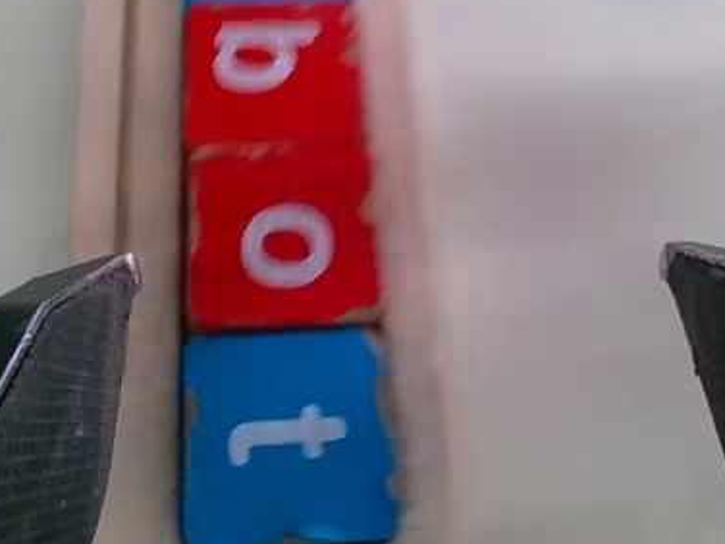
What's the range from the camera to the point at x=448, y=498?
It's about 12.2 centimetres away.

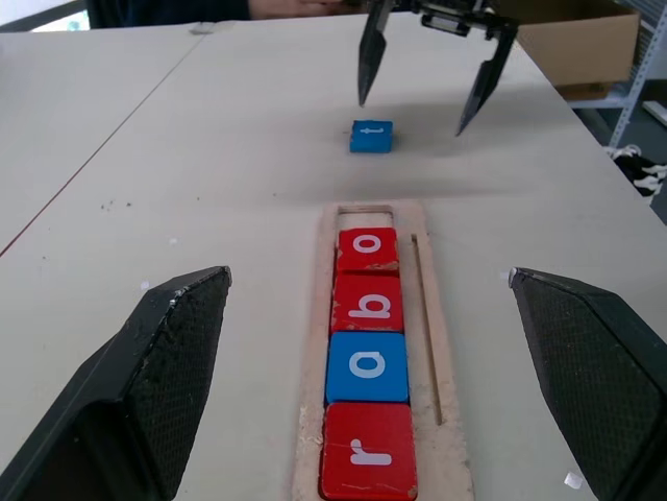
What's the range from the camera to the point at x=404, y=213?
It's about 24.3 centimetres away.

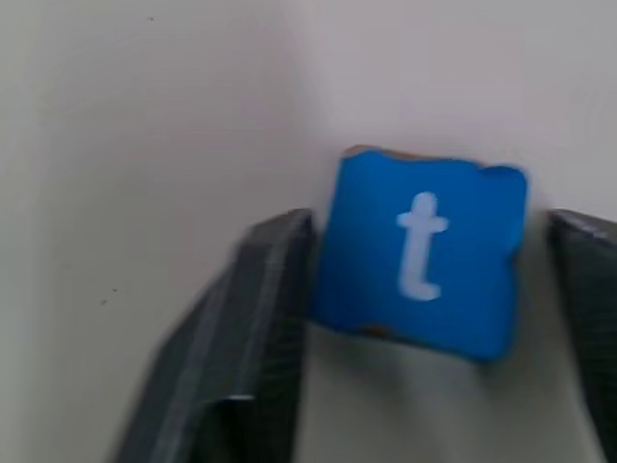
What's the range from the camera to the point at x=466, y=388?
It's about 9.7 centimetres away.

